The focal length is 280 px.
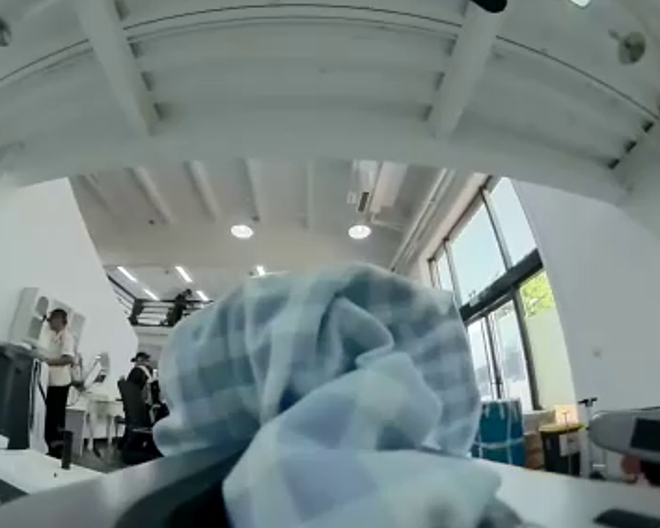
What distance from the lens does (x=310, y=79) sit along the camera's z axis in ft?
5.278

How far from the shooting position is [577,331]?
245.9 cm

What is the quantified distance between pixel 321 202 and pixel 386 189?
5.627 ft

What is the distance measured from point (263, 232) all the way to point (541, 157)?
6.765 m

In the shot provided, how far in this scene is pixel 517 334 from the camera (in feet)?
12.534

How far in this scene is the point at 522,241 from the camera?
12.731 feet

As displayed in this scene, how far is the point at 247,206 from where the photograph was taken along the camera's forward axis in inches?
293.95

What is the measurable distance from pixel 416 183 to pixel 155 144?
5443mm

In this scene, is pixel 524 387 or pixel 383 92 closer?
pixel 383 92

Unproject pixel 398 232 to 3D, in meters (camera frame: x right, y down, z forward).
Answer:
(1.935, -0.921, 7.982)

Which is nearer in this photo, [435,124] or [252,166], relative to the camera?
[435,124]

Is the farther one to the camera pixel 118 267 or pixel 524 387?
pixel 118 267

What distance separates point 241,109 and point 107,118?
0.992 m

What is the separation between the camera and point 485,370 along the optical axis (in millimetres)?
4467

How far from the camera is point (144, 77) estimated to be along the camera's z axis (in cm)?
144.4

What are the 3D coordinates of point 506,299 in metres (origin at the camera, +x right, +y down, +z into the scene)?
(2.865, 0.516, 4.164)

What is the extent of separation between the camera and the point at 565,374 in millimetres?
2808
